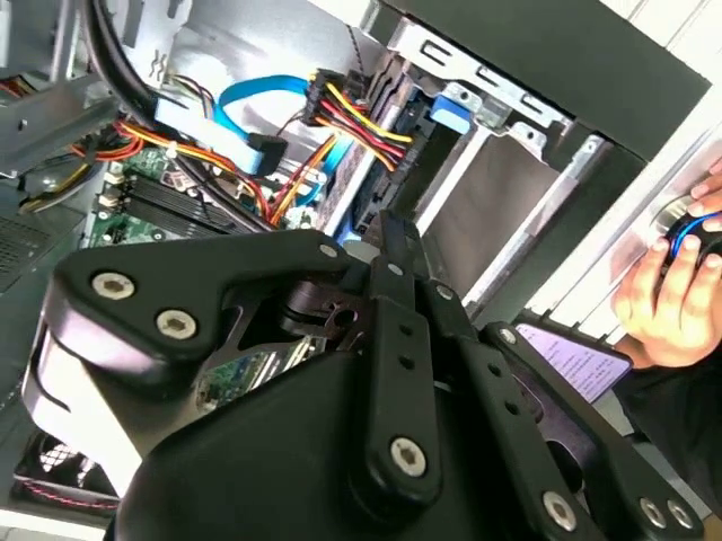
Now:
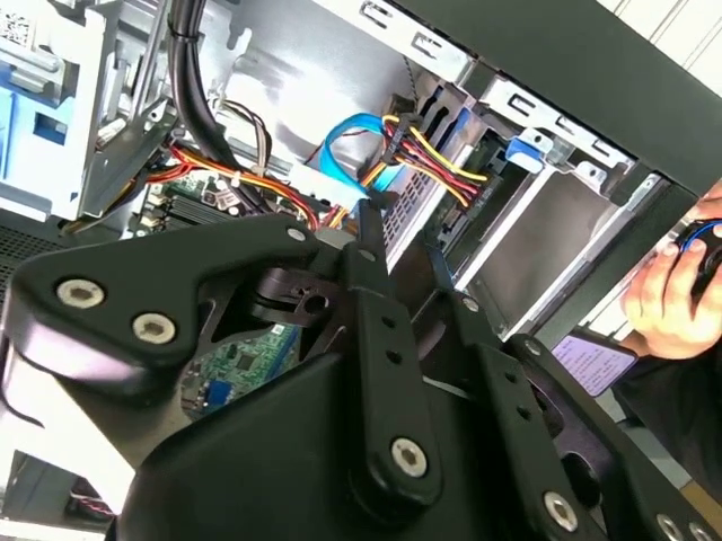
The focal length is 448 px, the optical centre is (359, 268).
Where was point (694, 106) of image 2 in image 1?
[630, 55]
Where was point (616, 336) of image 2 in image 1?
[608, 340]
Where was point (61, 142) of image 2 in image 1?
out of view
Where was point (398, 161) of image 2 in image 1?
[320, 123]
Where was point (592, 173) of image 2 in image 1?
[530, 135]
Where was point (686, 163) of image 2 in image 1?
[628, 122]
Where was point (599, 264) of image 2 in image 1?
[543, 238]
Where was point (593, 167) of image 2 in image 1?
[530, 129]
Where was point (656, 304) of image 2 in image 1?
[645, 304]
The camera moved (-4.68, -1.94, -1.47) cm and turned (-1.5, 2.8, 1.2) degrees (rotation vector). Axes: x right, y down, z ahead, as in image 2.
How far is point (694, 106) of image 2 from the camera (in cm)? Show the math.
Same point in image 1: (630, 55)
Lens distortion: small
Without the rotation = (630, 55) rotated by (1.5, -2.8, -1.2) degrees = (600, 41)
Shift in x = 600 - 694 = -94 px
Pixels from centre = 600 - 359 = 241 px
Depth = (focal length × move right - pixels from centre × move ahead) / shift = (448 × (-4.68) - 241 × (-1.47)) / (-94) = (-2096.64 - (-354.27)) / (-94) = -1742.37 / (-94) = 18.5 cm
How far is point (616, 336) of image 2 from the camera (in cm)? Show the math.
Same point in image 1: (608, 340)
Lens distortion: small
Without the rotation = (608, 340) rotated by (1.5, -2.8, -1.2) degrees = (581, 322)
Shift in x = 581 - 616 = -35 px
Pixels from centre = 581 - 359 = 222 px
Depth = (focal length × move right - pixels from centre × move ahead) / shift = (448 × (-4.68) - 222 × (-1.47)) / (-35) = (-2096.64 - (-326.34)) / (-35) = -1770.3 / (-35) = 50.6 cm
